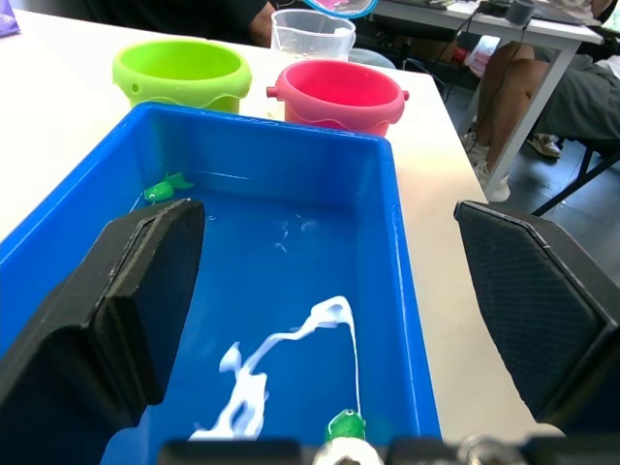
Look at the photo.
How far away does the point at (525, 254) sit from the point where this was shot in centimeters? Round it. Number only.
7
How far away does the point at (254, 334) sit from the point where this was shot in centimeters? Round it. Number only.
23
How far away does the point at (147, 189) sit from the point where this was shot in centimeters? Round it. Number only.
29
